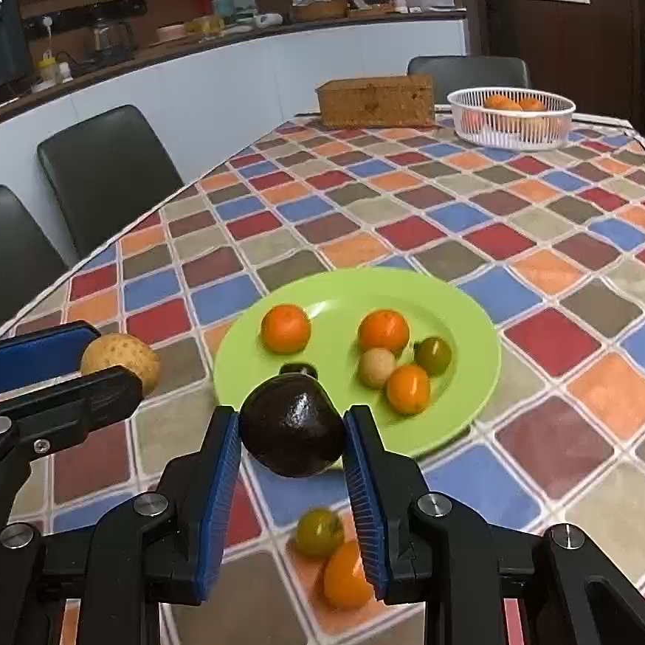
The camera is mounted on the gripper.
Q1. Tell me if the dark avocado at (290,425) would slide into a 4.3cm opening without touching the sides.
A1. yes

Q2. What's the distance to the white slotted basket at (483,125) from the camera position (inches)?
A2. 29.7in

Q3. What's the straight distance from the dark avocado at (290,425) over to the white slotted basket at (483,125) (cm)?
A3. 81.5cm

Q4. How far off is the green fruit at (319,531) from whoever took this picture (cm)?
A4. 22.0cm

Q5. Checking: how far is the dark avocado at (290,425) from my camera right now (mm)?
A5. 110mm

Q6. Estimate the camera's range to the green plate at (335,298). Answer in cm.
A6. 41.2cm

